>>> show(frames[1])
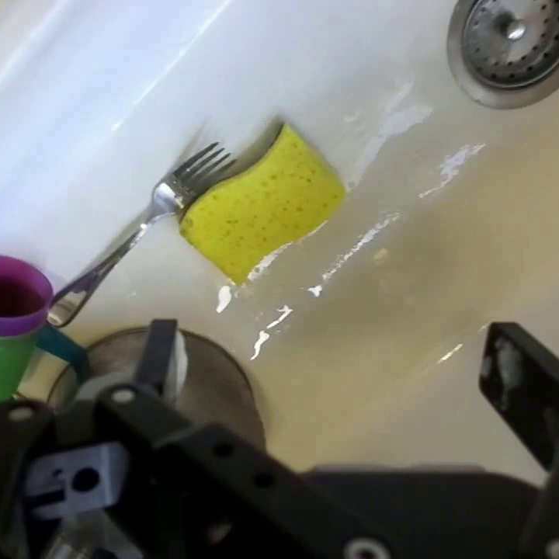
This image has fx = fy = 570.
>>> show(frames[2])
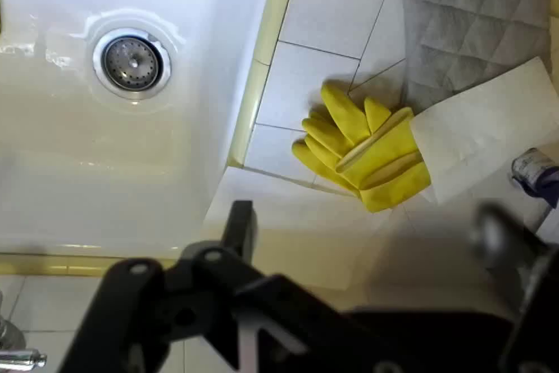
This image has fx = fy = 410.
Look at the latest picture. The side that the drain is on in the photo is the left.
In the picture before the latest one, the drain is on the right.
